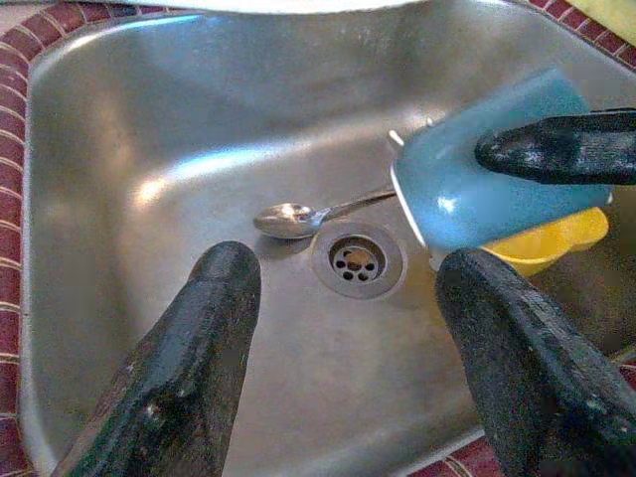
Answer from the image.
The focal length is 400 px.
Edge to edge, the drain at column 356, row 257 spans 8.1 cm.
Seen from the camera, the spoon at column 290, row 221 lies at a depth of 35.9 cm.
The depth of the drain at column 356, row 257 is 36.9 cm.
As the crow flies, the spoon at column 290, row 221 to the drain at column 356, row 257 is 6.9 cm.
